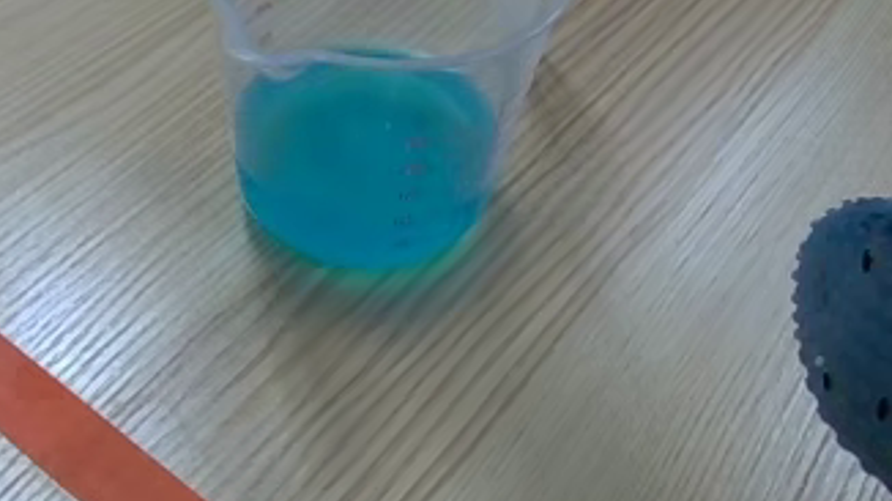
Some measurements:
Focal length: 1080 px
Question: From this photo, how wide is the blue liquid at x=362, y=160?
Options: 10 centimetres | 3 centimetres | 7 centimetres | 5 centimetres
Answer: 7 centimetres

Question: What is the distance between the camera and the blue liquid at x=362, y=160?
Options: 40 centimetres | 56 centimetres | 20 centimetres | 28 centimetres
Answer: 28 centimetres

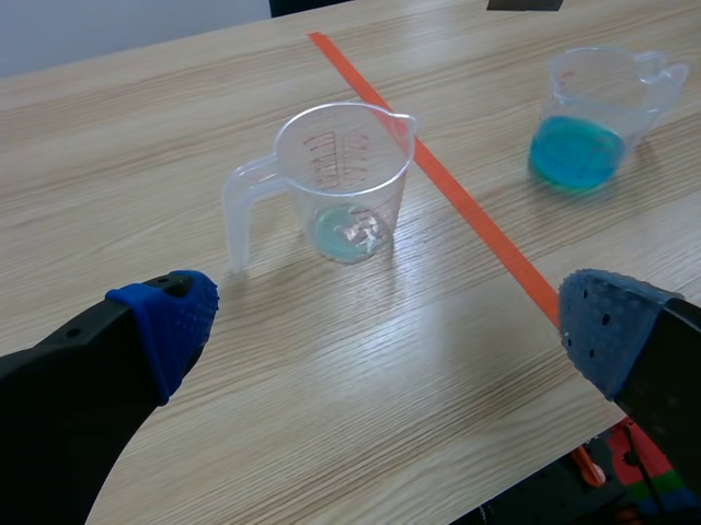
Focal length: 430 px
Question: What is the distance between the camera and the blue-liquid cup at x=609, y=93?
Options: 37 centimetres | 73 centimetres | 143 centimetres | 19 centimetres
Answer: 37 centimetres

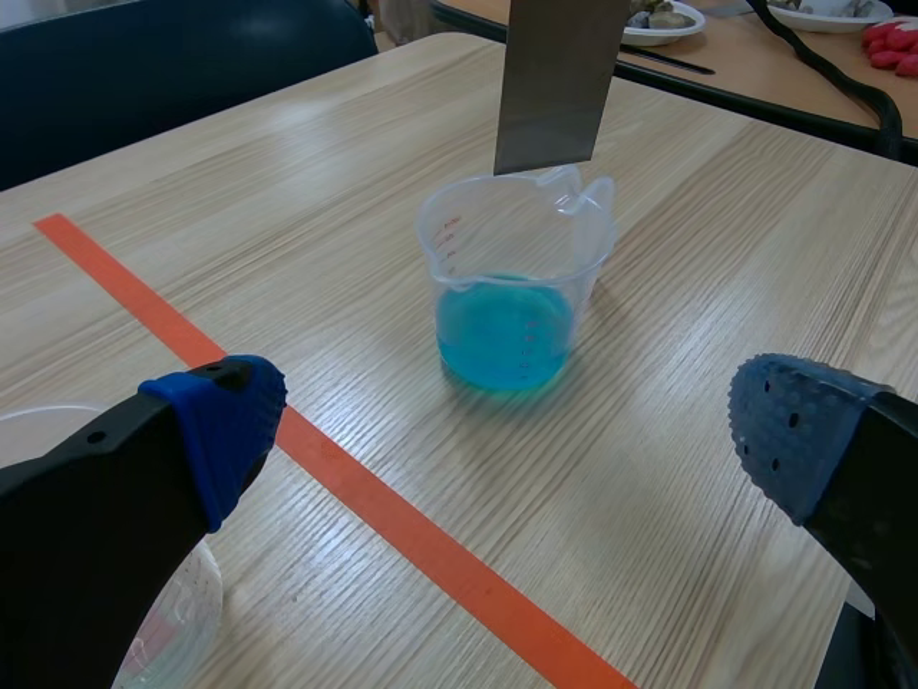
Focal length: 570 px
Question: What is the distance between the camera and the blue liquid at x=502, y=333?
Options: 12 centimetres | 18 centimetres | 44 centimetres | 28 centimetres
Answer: 28 centimetres

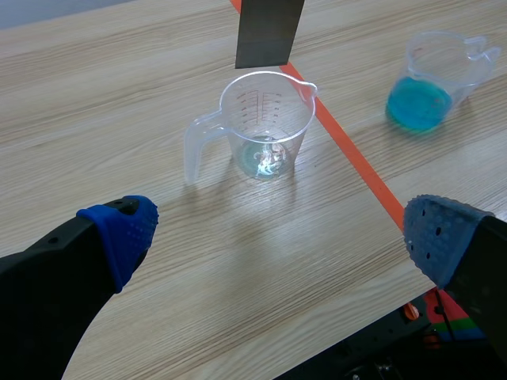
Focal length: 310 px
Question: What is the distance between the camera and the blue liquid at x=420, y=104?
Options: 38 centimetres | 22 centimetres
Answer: 38 centimetres

